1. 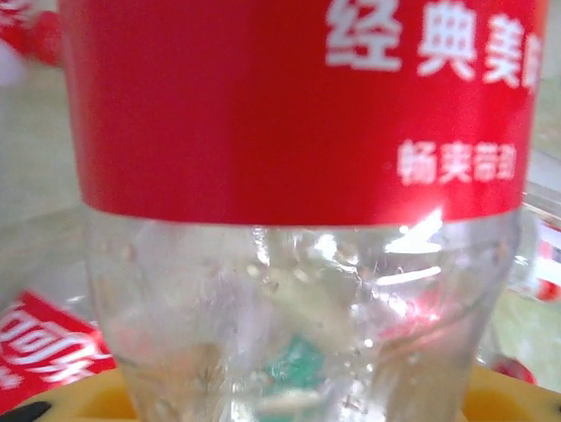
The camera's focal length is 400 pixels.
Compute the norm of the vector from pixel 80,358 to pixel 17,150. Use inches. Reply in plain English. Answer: Measured point to point, pixel 80,358 and pixel 17,150 are 5.5 inches apart.
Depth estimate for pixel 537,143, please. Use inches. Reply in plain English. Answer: Pixel 537,143 is at a depth of 16.9 inches.
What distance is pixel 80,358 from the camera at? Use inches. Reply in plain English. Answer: The scene depth at pixel 80,358 is 7.0 inches.
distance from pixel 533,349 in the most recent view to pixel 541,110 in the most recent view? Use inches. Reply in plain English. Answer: A straight line from pixel 533,349 in the most recent view to pixel 541,110 in the most recent view would be 10.7 inches long.
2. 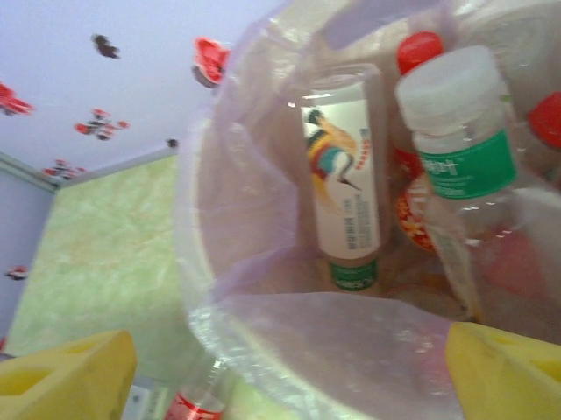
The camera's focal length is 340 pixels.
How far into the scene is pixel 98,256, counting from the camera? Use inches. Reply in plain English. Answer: The range from the camera to pixel 98,256 is 26.3 inches.
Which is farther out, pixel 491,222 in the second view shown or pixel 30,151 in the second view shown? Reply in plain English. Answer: In terms of distance to the camera, between pixel 491,222 in the second view shown and pixel 30,151 in the second view shown the larger belongs to pixel 30,151 in the second view shown.
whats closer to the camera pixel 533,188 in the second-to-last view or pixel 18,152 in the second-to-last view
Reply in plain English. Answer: Between pixel 533,188 in the second-to-last view and pixel 18,152 in the second-to-last view, the one more in the foreground is pixel 18,152 in the second-to-last view.
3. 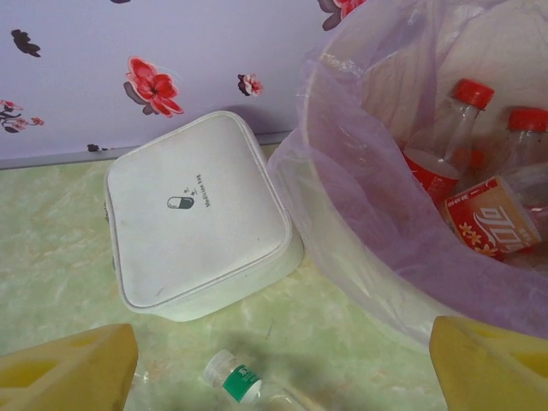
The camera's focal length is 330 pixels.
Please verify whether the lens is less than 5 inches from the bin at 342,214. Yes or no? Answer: no
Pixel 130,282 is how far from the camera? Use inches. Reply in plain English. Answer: The image puts pixel 130,282 at a depth of 15.9 inches.
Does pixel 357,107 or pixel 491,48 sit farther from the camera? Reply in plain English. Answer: Between pixel 357,107 and pixel 491,48, the more distant from the lens is pixel 491,48.
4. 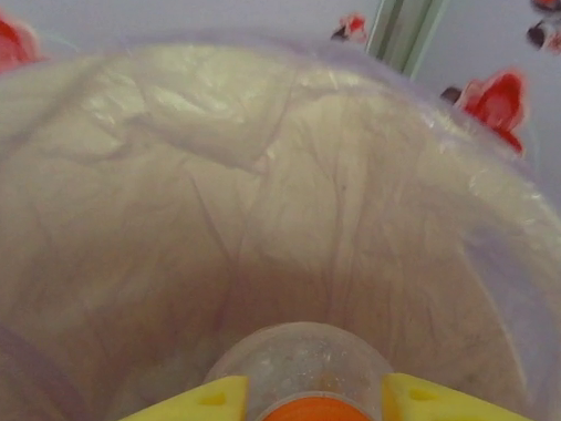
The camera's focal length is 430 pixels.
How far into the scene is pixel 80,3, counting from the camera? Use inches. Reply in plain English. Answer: Pixel 80,3 lies at roughly 10.1 inches from the camera.
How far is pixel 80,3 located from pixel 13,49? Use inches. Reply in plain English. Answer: The distance of pixel 80,3 from pixel 13,49 is about 1.8 inches.
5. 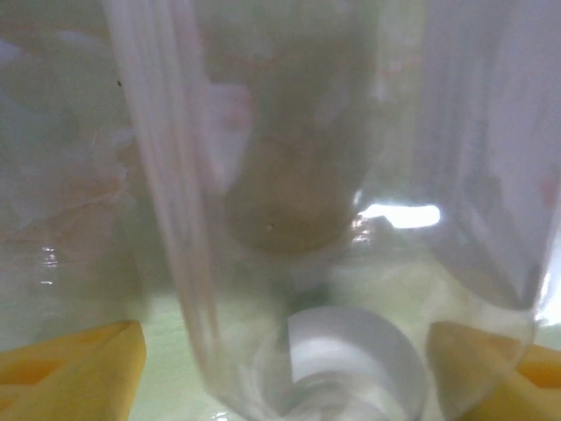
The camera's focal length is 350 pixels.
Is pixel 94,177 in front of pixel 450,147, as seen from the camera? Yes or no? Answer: yes
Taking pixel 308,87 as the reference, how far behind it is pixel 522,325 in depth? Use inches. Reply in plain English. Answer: Relative to pixel 308,87, pixel 522,325 is further back by 2.3 inches.
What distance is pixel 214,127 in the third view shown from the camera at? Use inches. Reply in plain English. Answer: From the lens, pixel 214,127 in the third view shown is about 19.3 inches away.
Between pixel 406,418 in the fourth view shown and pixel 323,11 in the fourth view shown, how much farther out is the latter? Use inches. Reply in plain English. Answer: Pixel 323,11 in the fourth view shown is more remote from the camera than pixel 406,418 in the fourth view shown by 10.0 inches.
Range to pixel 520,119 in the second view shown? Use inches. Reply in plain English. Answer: Pixel 520,119 in the second view shown sits 8.0 inches from the camera.
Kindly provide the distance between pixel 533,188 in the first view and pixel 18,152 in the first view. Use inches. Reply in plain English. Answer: The real-world distance between pixel 533,188 in the first view and pixel 18,152 in the first view is approximately 15.5 inches.
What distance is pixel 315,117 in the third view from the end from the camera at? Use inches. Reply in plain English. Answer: The z-distance from the camera to pixel 315,117 in the third view from the end is 7.9 inches.
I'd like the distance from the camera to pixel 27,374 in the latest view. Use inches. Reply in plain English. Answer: Pixel 27,374 in the latest view sits 2.5 inches from the camera.
